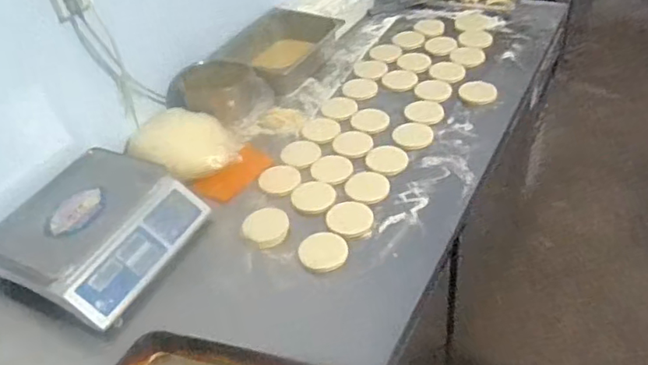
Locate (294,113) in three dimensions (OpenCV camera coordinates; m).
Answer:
(-0.077, -0.182, 1.499)

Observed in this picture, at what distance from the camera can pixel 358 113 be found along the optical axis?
1.460 m

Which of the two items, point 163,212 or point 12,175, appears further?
point 12,175

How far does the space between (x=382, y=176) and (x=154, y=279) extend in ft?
1.761

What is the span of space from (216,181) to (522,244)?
1315 mm

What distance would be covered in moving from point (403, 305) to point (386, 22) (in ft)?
3.907

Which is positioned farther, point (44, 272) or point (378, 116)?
point (378, 116)

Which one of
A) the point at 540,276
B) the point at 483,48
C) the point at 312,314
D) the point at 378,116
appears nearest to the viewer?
the point at 312,314

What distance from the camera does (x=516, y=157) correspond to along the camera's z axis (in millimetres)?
2103

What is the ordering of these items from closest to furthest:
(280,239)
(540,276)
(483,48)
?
(280,239) < (483,48) < (540,276)

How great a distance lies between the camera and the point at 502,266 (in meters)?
2.159

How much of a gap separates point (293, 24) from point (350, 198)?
695 millimetres

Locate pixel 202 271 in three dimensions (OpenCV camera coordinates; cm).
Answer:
(-24.2, 17.6, 112.8)

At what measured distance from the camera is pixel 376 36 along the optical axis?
181.7 cm

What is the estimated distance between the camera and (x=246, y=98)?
5.063 ft

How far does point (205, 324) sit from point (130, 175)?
0.376 metres

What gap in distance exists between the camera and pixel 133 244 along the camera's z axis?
111.9 cm

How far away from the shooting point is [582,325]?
6.674ft

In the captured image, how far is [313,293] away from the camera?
1060mm

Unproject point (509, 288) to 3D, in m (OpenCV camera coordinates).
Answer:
(0.700, 0.401, 2.139)

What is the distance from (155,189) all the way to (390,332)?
0.580 meters

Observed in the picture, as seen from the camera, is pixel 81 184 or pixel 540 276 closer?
pixel 81 184

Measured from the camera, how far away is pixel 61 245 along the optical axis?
1.112 metres
